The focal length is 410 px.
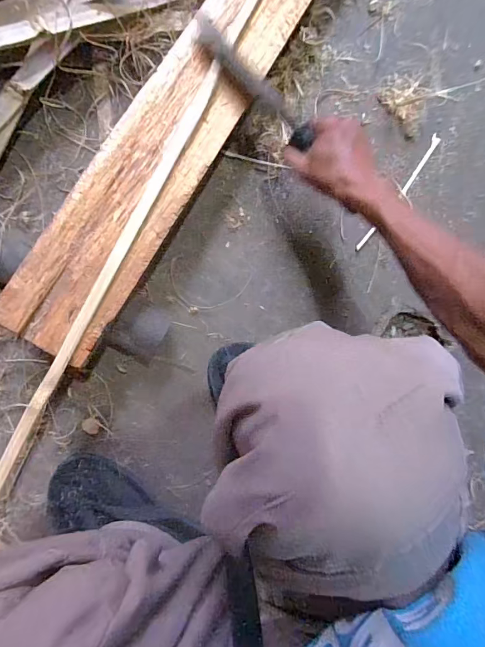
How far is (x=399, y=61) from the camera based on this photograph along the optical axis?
63.2 cm

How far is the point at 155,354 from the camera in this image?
560mm

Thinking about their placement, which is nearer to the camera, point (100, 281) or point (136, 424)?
point (100, 281)

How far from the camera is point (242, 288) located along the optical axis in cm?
59.8

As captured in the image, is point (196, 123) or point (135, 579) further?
point (196, 123)

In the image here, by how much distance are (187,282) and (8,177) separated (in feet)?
0.898

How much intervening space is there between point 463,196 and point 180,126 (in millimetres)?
480

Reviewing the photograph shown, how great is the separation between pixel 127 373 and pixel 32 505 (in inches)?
8.53

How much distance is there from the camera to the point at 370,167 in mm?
453

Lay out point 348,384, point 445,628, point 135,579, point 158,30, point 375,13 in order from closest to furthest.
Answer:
point 348,384 < point 445,628 < point 135,579 < point 158,30 < point 375,13

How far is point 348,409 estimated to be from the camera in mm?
173

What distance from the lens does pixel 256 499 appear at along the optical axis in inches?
7.02

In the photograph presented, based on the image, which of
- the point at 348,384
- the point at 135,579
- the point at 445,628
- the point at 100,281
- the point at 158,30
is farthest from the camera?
the point at 158,30

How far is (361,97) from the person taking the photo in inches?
24.76

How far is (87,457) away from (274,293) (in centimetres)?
34.9

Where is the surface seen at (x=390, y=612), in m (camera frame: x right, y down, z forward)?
(0.082, 0.161, 0.237)

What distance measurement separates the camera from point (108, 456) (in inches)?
21.45

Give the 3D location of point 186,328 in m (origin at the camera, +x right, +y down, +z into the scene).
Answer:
(-0.081, 0.006, 0.571)

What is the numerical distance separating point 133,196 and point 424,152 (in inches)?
18.55

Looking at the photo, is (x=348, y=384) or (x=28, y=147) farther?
(x=28, y=147)

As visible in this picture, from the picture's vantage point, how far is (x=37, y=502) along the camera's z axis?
21.24 inches

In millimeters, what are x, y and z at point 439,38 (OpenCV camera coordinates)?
(309, -453, 653)

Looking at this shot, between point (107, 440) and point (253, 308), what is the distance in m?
0.275
